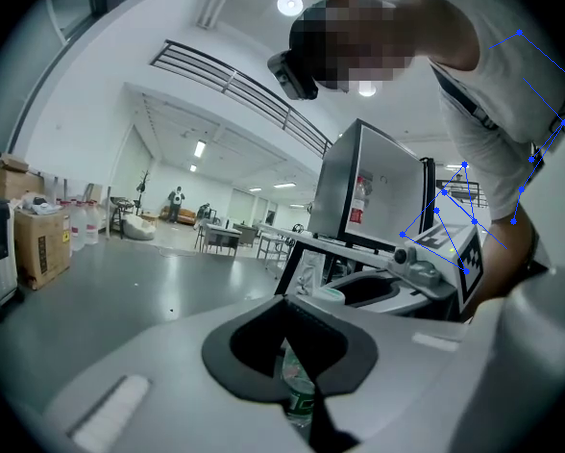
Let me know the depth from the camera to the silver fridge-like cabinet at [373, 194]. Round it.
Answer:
2 feet
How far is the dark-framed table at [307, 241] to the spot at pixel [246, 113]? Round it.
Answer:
10 feet
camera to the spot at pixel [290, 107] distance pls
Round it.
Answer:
10 feet
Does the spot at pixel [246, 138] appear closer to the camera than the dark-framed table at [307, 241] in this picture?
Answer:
Nope
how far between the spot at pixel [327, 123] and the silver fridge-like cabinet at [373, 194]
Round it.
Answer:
16 feet
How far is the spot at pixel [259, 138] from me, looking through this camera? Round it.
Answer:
9 feet
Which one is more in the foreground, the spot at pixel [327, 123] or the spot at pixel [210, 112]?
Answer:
The spot at pixel [210, 112]
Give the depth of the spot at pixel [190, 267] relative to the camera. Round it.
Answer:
5 feet
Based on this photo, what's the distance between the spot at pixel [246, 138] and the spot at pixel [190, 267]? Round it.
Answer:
10 feet
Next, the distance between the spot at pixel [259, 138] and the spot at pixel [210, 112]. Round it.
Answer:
3 feet
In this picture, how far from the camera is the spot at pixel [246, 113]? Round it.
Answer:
8 feet
